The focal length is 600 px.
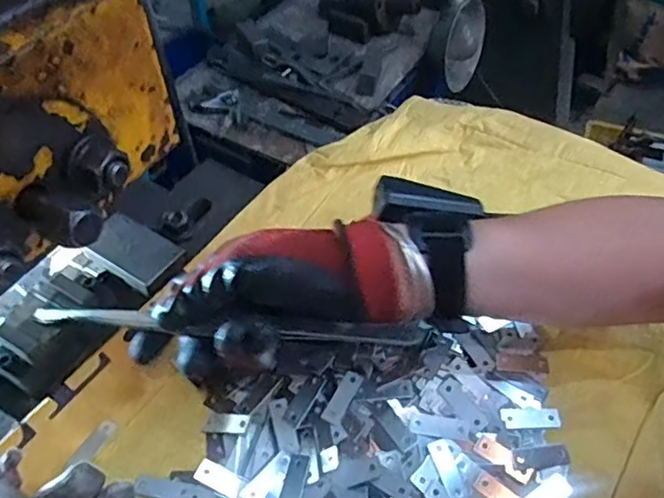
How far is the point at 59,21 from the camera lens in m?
0.234

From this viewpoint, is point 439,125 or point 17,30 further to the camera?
point 439,125

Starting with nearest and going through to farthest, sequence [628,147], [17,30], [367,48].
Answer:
1. [17,30]
2. [367,48]
3. [628,147]

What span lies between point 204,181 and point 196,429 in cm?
22.1

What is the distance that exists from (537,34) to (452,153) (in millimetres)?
830

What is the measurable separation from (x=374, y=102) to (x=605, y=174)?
1.621 feet

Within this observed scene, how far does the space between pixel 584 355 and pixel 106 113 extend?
31.8cm

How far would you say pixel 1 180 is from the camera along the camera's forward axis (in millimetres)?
239

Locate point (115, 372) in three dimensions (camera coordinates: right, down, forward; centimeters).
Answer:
(-14.0, 8.0, 39.2)

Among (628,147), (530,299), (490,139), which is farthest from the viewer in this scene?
(628,147)

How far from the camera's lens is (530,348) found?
39.4cm

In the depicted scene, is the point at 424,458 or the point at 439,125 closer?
the point at 424,458

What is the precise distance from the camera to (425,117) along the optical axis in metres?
0.525

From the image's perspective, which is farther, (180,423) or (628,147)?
(628,147)

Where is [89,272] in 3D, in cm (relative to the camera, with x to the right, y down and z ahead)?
(-17.8, 1.7, 44.6)

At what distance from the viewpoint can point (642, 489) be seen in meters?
0.334

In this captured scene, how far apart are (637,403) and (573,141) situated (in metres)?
0.235

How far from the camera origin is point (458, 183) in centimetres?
48.6

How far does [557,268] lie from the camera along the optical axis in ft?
1.071

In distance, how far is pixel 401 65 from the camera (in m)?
0.956

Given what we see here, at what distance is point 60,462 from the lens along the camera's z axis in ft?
1.171

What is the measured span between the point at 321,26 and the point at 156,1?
3.288 ft

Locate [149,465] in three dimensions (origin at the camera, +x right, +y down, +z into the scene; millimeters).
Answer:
(-108, 128, 359)
